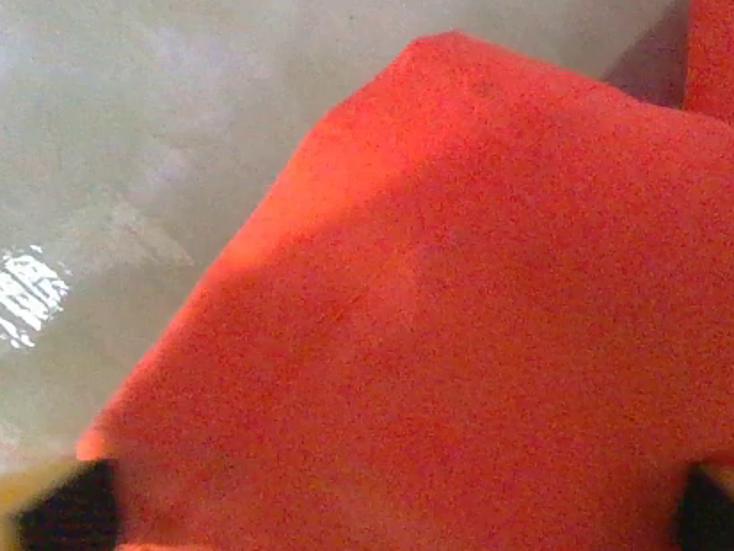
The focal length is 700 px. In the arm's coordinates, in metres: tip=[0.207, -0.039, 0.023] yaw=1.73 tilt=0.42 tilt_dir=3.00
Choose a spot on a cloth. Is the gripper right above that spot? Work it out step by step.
Cloth: pixel (518, 292)
Where the gripper would land: (393, 455)
Error right in the image ≈ 0.012 m
Error up in the image ≈ 0.025 m
Image right, in the arm's axes = (cos(yaw), sin(yaw)) = (cos(1.73), sin(1.73)) = (-0.159, 0.987)
Image up, in the arm's axes = (-sin(yaw), cos(yaw)) = (-0.987, -0.159)
Move = error right × image right + error up × image up = 0.012 × (-0.159, 0.987) + 0.025 × (-0.987, -0.159) = (-0.027, 0.008) m
New position = tip + move = (0.207, -0.039) + (-0.027, 0.008) = (0.180, -0.031) m
Length of the move = √((-0.027)² + 0.008²) = 0.028 m
Lined up (within 0.02 m)? 0.028 ≥ 0.02, so no
